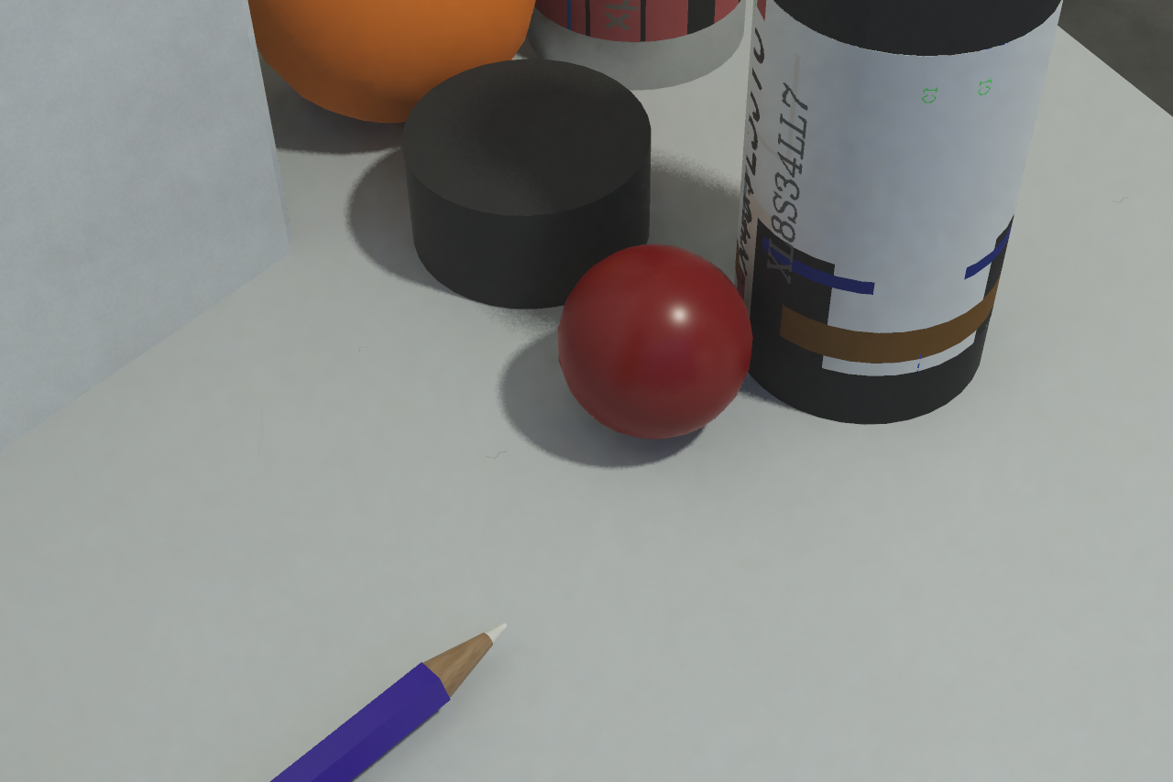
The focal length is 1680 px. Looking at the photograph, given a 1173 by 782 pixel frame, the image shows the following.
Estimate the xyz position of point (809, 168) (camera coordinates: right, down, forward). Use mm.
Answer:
(41, -41, 311)

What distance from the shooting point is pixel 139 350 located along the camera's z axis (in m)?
0.370

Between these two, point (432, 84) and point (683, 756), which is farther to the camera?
point (432, 84)

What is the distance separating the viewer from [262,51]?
0.405 m

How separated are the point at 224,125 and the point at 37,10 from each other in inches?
2.25

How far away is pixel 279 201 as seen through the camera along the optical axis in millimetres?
381

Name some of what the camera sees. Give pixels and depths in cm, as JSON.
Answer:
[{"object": "ball", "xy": [654, 342], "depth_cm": 32.4}]

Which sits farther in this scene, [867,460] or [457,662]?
[867,460]

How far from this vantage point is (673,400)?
0.328m

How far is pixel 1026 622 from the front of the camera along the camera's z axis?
31.9 cm

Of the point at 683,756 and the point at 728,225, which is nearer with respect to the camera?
the point at 683,756

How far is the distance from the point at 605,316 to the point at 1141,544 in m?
0.115

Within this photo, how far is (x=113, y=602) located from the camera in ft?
1.068

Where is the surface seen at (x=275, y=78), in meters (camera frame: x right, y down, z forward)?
(-0.081, -0.082, 0.439)

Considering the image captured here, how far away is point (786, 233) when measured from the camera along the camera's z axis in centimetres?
32.6

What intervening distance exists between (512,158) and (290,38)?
63mm

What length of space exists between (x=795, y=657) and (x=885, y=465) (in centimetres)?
5.2

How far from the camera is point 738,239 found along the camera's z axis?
352mm
